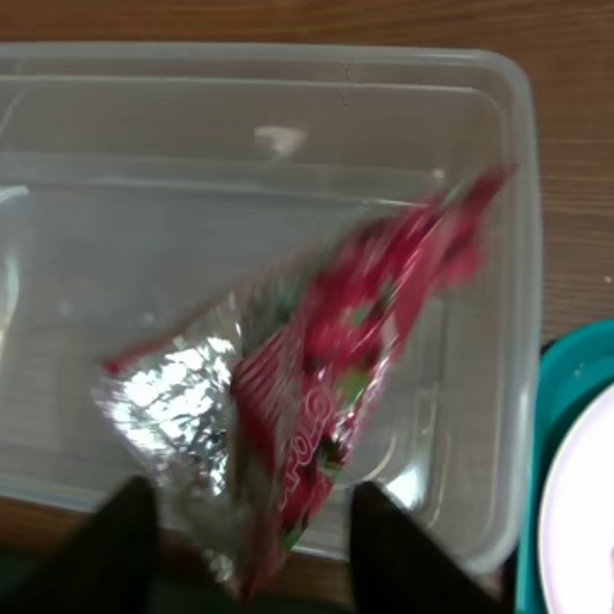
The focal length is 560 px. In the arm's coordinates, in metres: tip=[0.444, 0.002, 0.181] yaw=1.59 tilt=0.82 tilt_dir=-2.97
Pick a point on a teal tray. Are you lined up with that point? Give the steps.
Teal tray: pixel (613, 347)
Going straight down, the gripper lands at: (312, 509)
Offset right in the picture ≈ 0.142 m
Offset up in the picture ≈ 0.072 m
Picture right, in the arm's axes = (cos(yaw), sin(yaw)) = (cos(1.59), sin(1.59)) = (-0.019, 1.000)
Picture up, in the arm's axes = (-sin(yaw), cos(yaw)) = (-1.000, -0.019)
Move = offset right × picture right + offset up × picture up = 0.142 × (-0.019, 1.000) + 0.072 × (-1.000, -0.019) = (-0.075, 0.141) m
New position = tip + move = (0.444, 0.002) + (-0.075, 0.141) = (0.369, 0.143) m
Length of the move = √((-0.075)² + 0.141²) = 0.160 m
Lined up (within 0.02 m)? 0.160 ≥ 0.02, so no
